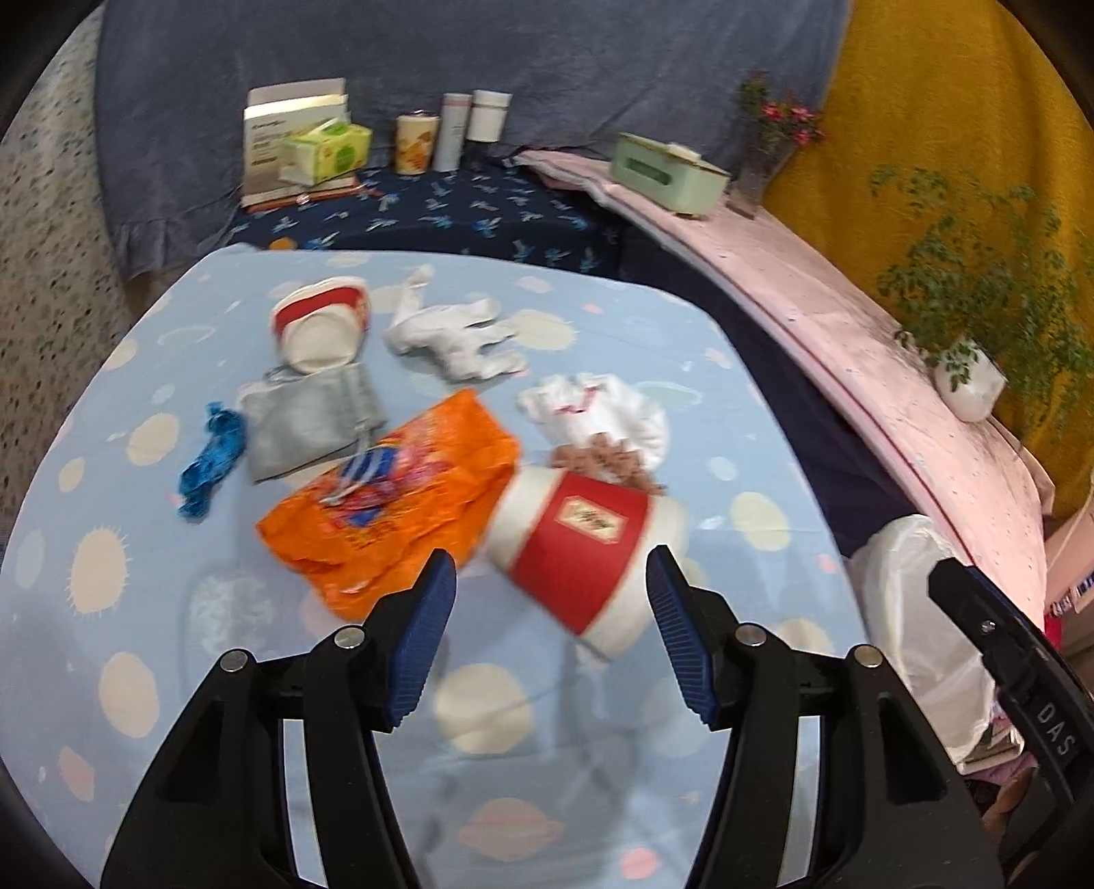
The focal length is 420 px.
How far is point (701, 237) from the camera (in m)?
0.568
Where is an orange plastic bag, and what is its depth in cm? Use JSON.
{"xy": [362, 529], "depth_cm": 18.9}
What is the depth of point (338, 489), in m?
0.205
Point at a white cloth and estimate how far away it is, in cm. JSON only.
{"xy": [575, 409], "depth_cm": 27.2}
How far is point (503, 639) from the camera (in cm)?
19.0
